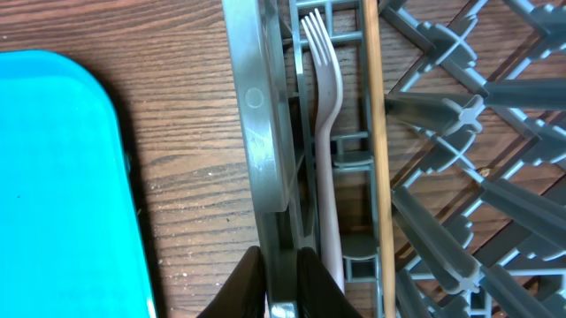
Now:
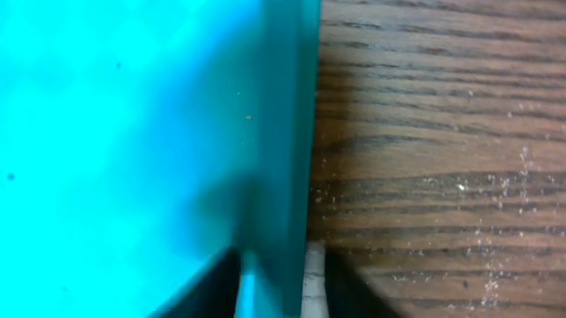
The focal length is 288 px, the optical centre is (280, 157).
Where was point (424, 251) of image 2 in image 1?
[204, 206]
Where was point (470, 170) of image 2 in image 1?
[211, 166]
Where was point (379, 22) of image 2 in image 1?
[157, 108]
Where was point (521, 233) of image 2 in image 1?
[243, 192]
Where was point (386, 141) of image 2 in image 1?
[174, 157]
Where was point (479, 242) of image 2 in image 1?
[227, 198]
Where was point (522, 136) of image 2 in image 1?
[227, 147]
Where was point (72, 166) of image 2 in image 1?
[45, 186]
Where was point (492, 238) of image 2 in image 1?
[231, 196]
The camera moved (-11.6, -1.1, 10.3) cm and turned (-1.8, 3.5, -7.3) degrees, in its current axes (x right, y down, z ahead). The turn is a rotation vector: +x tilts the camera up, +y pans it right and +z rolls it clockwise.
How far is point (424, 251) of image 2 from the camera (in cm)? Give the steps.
Same point in image 1: (204, 206)
Lens distortion: small
Corrected for the turn = (204, 206) rotated by (1.8, -3.5, 7.3) degrees = (180, 186)
Shift in x = 180 - 424 = -244 px
Pixels from centre = 180 - 280 = -100 px
Depth = (focal length * move right - pixels from centre * move ahead) / shift = (288 * (-11.6) - (-100) * 10.3) / (-244) = (-3340.8 - (-1030)) / (-244) = -2310.8 / (-244) = 9.5 cm
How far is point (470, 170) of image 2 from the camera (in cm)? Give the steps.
Same point in image 1: (211, 166)
Lens distortion: small
Corrected for the turn = (211, 166) rotated by (1.8, -3.5, 7.3) degrees = (192, 147)
Shift in x = 192 - 470 = -278 px
Pixels from centre = 192 - 280 = -88 px
Depth = (focal length * move right - pixels from centre * move ahead) / shift = (288 * (-11.6) - (-88) * 10.3) / (-278) = (-3340.8 - (-906.4)) / (-278) = -2434.4 / (-278) = 8.8 cm
